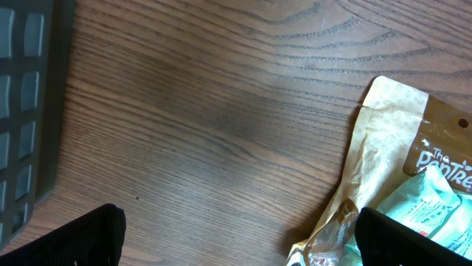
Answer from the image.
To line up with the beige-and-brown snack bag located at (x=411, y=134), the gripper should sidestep right.
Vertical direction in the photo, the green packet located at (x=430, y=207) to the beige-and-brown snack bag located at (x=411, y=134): up.
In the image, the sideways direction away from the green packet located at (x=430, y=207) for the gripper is left.
